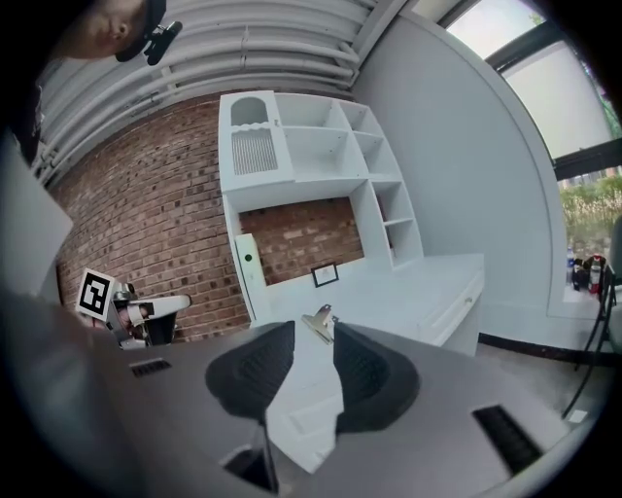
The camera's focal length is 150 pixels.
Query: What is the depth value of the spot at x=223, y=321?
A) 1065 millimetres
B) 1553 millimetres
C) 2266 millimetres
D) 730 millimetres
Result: D
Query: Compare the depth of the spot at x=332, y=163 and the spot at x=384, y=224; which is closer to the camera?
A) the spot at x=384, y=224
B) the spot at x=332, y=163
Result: A
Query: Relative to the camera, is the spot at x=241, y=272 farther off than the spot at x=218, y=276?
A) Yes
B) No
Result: B
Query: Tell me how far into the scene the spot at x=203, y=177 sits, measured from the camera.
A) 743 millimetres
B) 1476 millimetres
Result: A
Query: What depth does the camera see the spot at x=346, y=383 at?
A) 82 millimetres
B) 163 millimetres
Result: A
